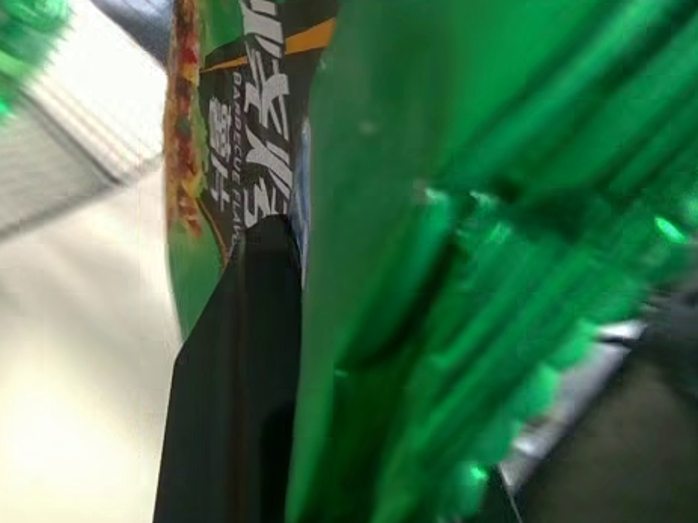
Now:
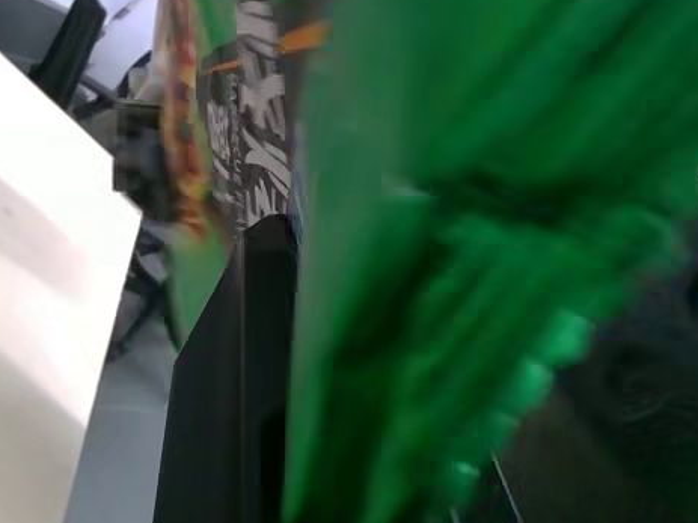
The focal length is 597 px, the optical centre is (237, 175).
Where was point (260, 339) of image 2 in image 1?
on the gripper
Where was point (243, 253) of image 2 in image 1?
on the gripper
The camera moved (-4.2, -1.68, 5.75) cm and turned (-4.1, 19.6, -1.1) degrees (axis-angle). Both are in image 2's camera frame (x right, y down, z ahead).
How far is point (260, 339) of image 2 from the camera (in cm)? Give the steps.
In image 1: it moves with the camera, so can't triangulate
Depth ≈ 7.0 cm
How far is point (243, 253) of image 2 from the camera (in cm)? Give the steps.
In image 1: it moves with the camera, so can't triangulate
Depth ≈ 8.2 cm
